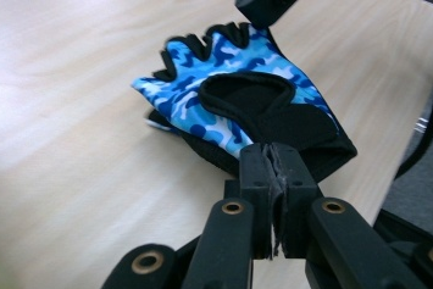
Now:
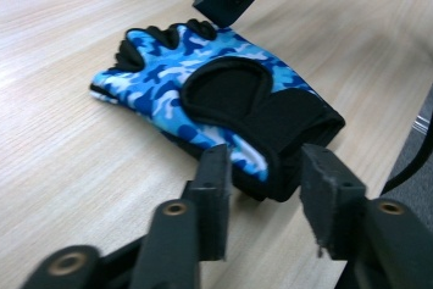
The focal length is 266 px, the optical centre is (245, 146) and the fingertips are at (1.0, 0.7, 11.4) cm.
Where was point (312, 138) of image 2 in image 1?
[319, 162]
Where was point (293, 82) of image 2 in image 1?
[314, 100]
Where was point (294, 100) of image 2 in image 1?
[310, 116]
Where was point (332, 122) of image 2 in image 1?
[342, 151]
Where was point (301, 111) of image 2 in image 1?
[314, 129]
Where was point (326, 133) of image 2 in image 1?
[334, 160]
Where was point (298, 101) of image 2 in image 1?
[313, 119]
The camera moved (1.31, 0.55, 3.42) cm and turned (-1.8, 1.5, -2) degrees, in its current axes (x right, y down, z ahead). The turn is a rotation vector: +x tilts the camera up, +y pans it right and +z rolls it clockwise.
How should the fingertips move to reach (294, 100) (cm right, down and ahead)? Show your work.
Same point in image 1: (310, 116)
Lens distortion: small
Without the rotation = (310, 116) rotated by (1.8, -1.5, 2) degrees = (304, 110)
Shift in x = 304 - 294 = 10 px
Pixels from centre = 304 - 245 = 59 px
Depth = (focal length * move right - pixels from centre * move ahead) / shift = (266 * 1.31 - 59 * 3.42) / 10 = (348.46 - 201.78) / 10 = 146.68 / 10 = 14.7 cm
Right of the camera = (x - centre x) * depth / focal length = (294 - 245) * 14.7 / 266 = 2.7 cm
Down from the camera = (y - centre y) * depth / focal length = (100 - 146) * 14.7 / 266 = -2.5 cm
Offset = (right, down, depth) - fingertips = (2.7, -2.5, 14.7) - (1.0, 0.7, 11.4) = (1.7, -3.2, 3.3) cm
Between the fingers? no
